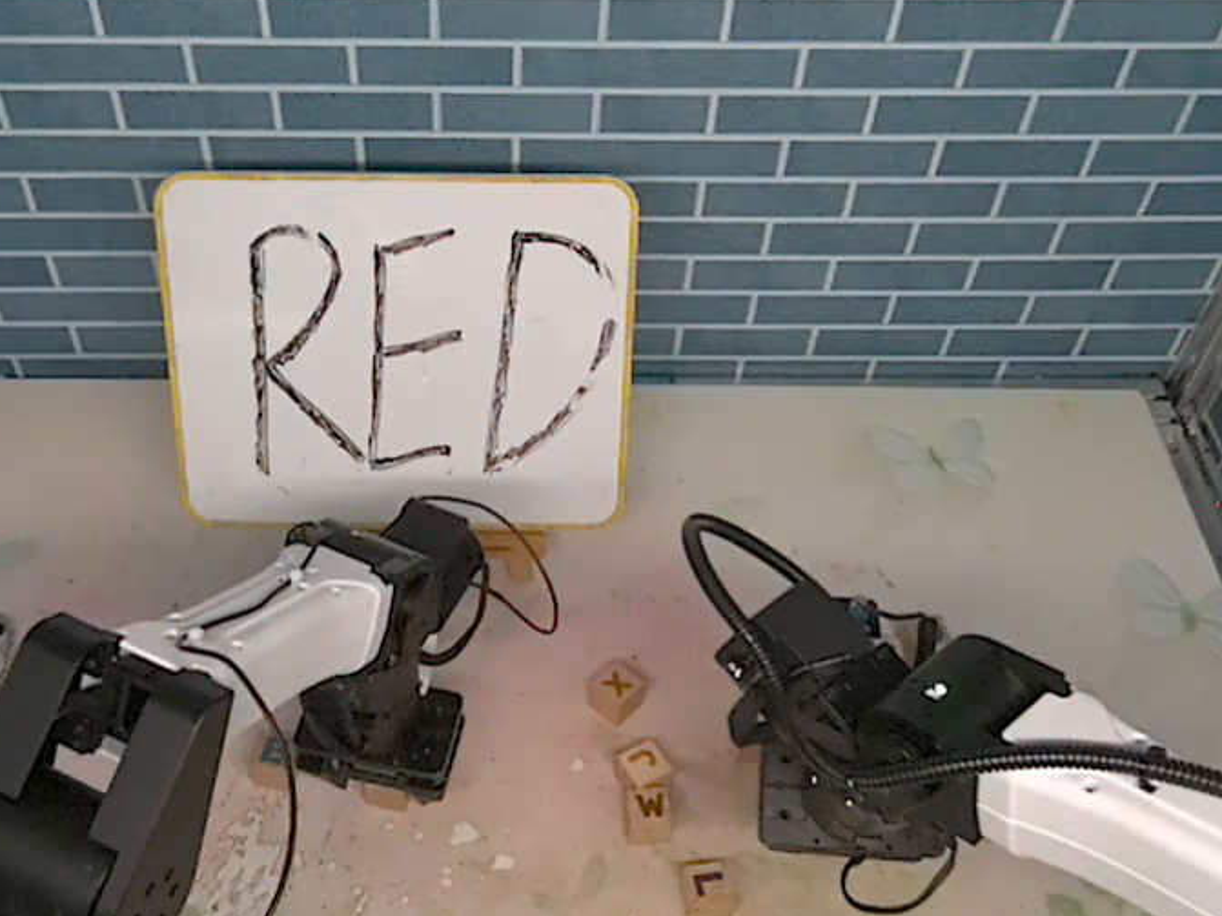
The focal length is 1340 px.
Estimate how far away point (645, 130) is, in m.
1.061
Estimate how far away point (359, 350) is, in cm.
101.0
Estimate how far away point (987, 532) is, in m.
1.158
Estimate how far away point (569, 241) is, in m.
0.973
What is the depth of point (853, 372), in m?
1.279
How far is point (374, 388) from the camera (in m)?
1.022
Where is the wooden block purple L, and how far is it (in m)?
(709, 889), 0.902 m
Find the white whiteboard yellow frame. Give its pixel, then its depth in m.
(348, 352), 1.011 m
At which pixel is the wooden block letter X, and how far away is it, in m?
(614, 691), 0.998 m
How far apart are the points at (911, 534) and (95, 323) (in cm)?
74.8
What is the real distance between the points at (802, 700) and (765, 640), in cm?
3.4
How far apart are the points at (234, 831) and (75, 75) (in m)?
0.583
